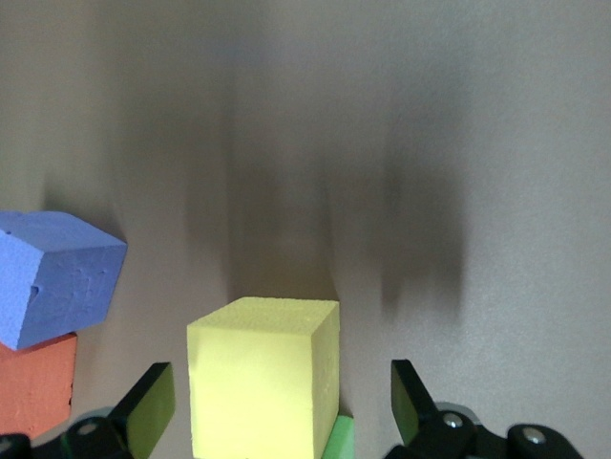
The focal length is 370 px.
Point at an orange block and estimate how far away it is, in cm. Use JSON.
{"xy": [36, 373], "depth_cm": 23.2}
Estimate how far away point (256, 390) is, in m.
0.15
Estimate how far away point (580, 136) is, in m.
0.17
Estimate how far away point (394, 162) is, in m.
0.19
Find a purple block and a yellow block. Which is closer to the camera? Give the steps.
Purple block: at (60, 263), depth: about 20.0 cm
Yellow block: at (263, 354), depth: about 14.6 cm
Comparison: 14.6 < 20.0
Closer: yellow block
